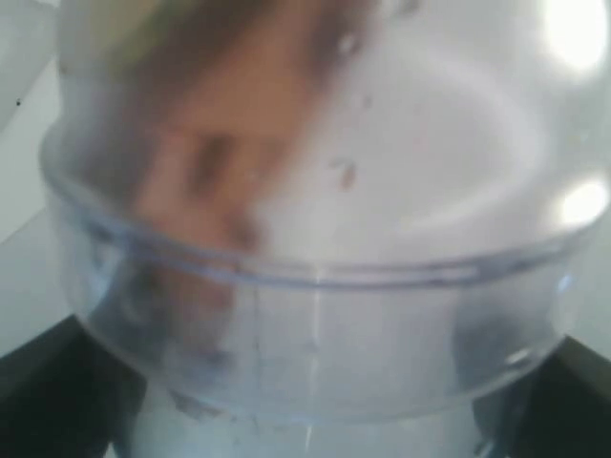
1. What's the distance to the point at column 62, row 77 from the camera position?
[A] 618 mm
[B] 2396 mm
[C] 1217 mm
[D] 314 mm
[D] 314 mm
